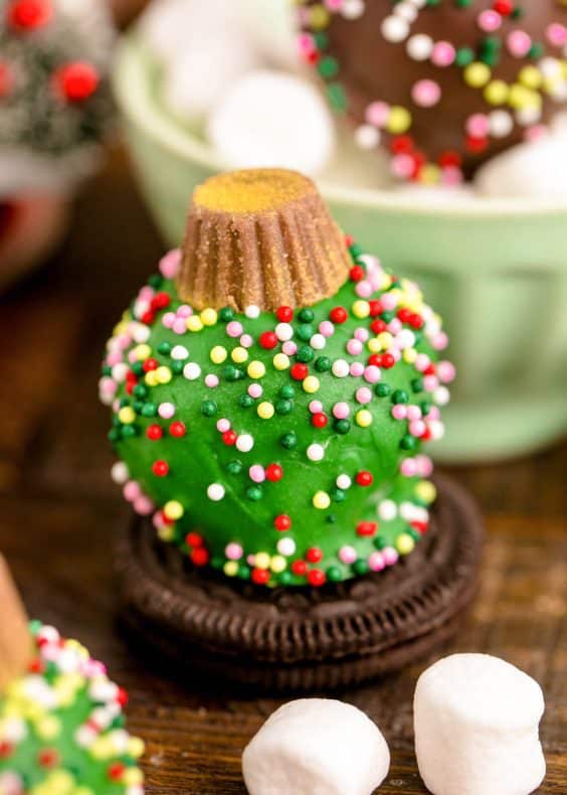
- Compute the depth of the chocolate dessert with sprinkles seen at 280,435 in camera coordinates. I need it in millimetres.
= 207
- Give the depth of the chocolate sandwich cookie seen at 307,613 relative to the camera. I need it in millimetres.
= 216
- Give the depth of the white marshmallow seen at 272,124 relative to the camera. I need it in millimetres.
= 247
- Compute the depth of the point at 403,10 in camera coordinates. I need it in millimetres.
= 237
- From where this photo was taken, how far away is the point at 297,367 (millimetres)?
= 207
